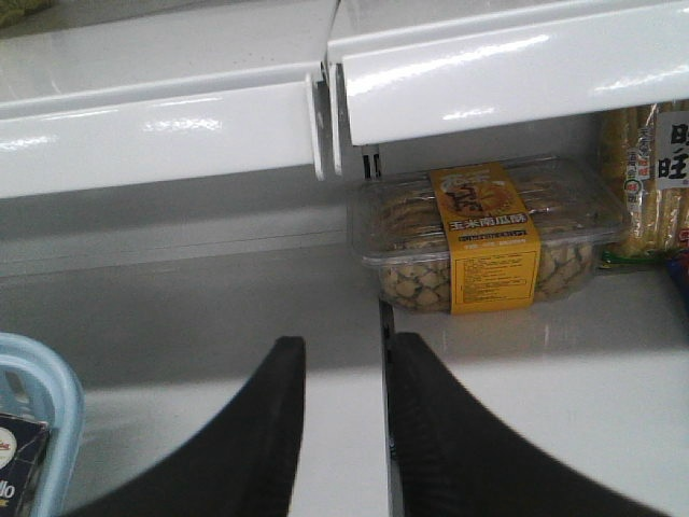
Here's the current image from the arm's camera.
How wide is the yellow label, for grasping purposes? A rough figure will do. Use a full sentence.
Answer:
The yellow label measures 7 cm across.
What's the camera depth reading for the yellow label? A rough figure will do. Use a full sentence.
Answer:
From where the picture was taken, the yellow label is about 45 cm away.
